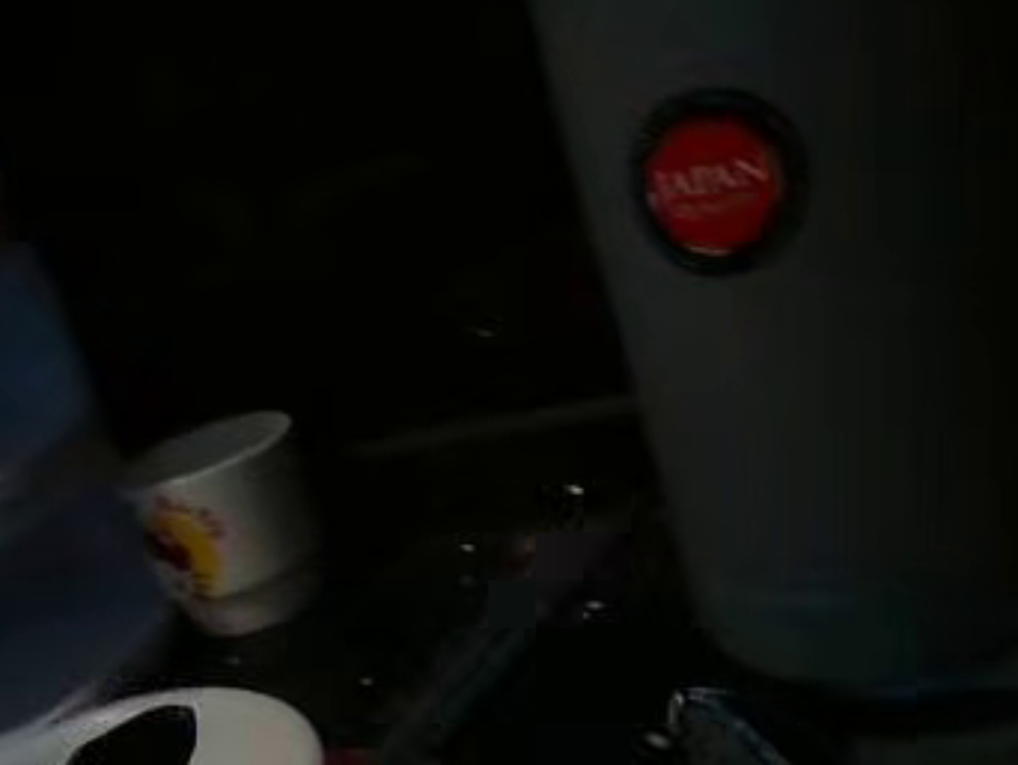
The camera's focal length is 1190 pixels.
**13 centimetres wide hole, the small printed cup seen at 215,492 pass or not
[A] No
[B] Yes**
B

